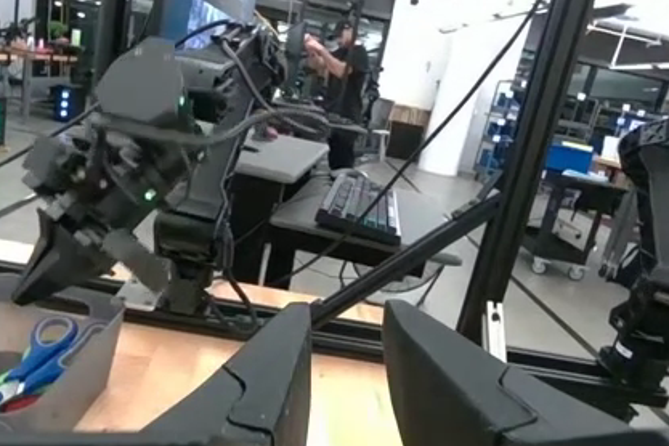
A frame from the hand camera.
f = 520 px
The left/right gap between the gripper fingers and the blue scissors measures 22.6 centimetres left.
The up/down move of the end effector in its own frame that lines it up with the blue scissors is 20.4 centimetres down.
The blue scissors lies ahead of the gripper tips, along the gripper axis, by 29.8 centimetres.
